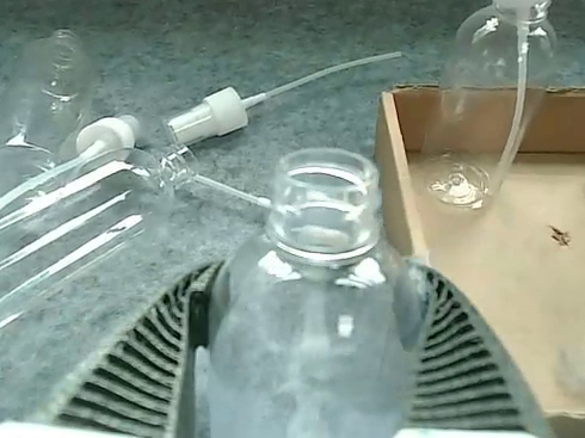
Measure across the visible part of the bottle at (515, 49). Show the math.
Actual span ≈ 3.9 cm
Edges: (457, 34), (553, 60)
Apparent span = sqrt((553 - 457)^2 + (60 - 34)^2) = 99 px
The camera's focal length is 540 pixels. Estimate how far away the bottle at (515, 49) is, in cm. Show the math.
Depth = focal length * actual span / apparent span = 540 * 3.9 / 99 = 21.3 cm
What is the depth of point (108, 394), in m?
0.09
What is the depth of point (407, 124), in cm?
28.3
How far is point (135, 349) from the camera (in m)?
0.09
